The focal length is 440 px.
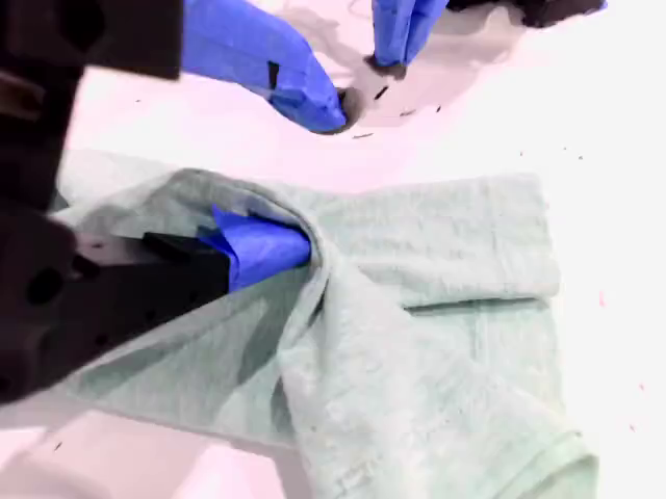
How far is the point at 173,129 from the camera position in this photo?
0.876 ft

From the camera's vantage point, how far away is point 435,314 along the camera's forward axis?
17.7 cm

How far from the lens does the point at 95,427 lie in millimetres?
158

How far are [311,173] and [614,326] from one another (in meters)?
0.160

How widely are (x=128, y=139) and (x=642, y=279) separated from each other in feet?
0.894

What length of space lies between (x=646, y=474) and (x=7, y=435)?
0.212 meters

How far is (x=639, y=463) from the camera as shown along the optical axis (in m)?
0.150

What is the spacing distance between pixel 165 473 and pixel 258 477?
0.030 m

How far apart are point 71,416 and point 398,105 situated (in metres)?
0.238

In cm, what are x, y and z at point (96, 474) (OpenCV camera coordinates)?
(-8.4, 8.4, 14.9)

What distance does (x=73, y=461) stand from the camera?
0.498 feet

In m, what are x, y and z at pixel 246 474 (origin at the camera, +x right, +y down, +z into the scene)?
(-0.036, 0.084, 0.149)

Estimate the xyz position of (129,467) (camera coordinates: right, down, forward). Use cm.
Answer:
(-7.4, 8.2, 15.0)

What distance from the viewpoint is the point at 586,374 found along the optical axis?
6.62 inches

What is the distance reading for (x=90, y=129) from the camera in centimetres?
26.6

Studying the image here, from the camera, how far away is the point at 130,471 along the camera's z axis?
0.150 m

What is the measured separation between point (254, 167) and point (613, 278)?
0.603 feet

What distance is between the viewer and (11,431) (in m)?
0.157
